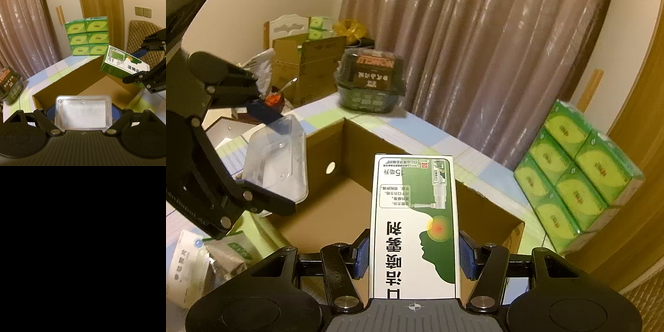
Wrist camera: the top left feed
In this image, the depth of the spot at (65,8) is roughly 66 centimeters.
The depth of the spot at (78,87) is 39 centimeters.
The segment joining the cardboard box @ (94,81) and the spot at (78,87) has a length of 9 centimeters.
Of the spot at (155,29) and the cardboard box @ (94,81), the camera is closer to the cardboard box @ (94,81).
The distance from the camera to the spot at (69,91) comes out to 37 centimeters.
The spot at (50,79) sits 53 centimeters from the camera.
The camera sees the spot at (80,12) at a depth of 55 centimeters.
